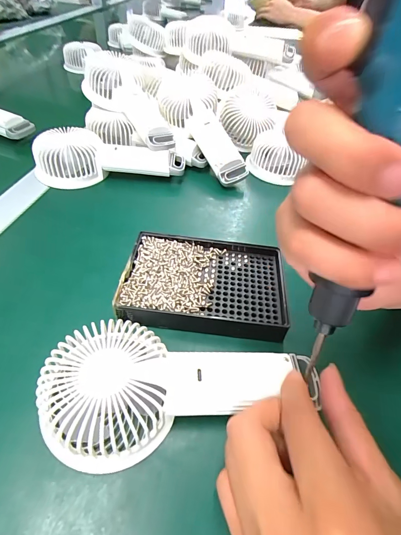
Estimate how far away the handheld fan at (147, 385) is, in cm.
20.4
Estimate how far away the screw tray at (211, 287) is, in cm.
26.9
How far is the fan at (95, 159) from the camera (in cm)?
38.1
